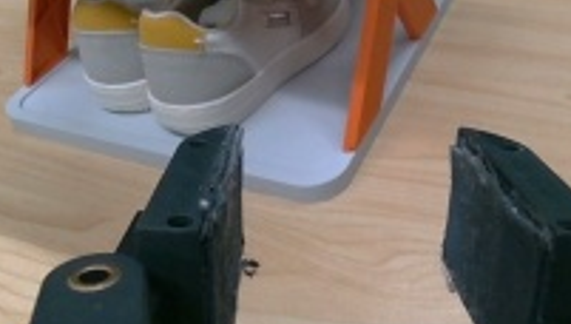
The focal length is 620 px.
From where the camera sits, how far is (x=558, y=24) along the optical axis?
38.9cm

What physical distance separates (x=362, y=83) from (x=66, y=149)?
186 mm

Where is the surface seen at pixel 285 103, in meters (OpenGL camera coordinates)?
(0.000, 0.034, -0.356)

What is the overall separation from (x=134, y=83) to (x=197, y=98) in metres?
0.055

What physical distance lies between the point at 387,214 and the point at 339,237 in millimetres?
26

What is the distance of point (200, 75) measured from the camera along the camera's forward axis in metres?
0.321

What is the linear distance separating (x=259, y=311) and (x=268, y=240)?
0.039 m

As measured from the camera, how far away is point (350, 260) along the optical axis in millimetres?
281

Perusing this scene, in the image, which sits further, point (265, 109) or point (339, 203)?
point (265, 109)

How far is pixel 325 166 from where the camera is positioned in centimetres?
31.3

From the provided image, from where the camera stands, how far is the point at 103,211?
1.087ft

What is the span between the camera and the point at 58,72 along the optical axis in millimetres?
426

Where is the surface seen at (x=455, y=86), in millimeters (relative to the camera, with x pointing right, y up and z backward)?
(100, 44, -358)

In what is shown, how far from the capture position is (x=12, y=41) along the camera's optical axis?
0.492 meters

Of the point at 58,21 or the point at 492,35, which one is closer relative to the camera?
the point at 492,35

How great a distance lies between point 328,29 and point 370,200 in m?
0.126

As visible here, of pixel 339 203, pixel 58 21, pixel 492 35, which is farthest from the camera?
pixel 58 21

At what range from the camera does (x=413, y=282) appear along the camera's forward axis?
0.267 metres

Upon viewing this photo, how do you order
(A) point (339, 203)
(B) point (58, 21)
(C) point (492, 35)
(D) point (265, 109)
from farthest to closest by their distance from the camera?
(B) point (58, 21), (C) point (492, 35), (D) point (265, 109), (A) point (339, 203)

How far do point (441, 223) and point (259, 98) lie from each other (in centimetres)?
12.6

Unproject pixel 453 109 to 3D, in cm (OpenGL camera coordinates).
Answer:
(9.4, 3.0, -34.5)

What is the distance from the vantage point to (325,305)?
26.6 centimetres
